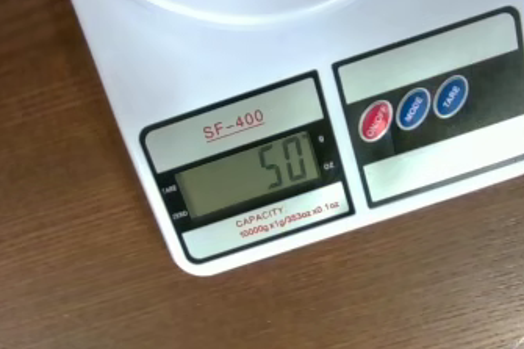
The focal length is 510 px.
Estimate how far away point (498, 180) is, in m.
0.20
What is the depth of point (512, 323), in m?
0.23
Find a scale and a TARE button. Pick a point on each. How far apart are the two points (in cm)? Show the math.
Scale: pixel (326, 94), depth ≈ 18.3 cm
TARE button: pixel (413, 110), depth ≈ 18.7 cm
Offset in the image plane ≈ 3.3 cm
Depth offset = 18.7 − 18.3 = 0.4 cm
Total distance = √(offset in the image plane² + depth offset²) = √(3.3² + 0.4²) = 3.3 cm
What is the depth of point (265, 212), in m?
0.20
